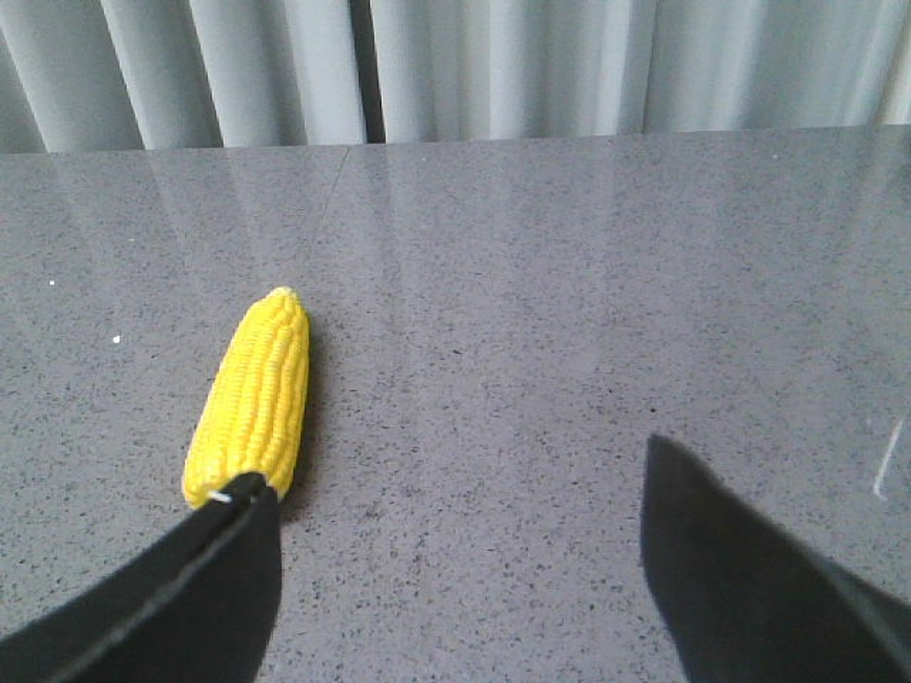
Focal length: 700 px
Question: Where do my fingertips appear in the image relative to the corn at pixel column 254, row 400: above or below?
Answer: In the image, the fingertips are below the corn at pixel column 254, row 400.

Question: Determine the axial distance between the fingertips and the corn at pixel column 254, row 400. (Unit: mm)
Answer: Estimated 218 millimeters.

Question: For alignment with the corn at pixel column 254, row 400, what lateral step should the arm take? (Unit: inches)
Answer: About 4.1 inches left.

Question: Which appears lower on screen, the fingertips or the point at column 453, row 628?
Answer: The point at column 453, row 628 is lower in the picture.

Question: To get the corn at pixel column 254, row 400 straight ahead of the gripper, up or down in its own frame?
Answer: It's down.

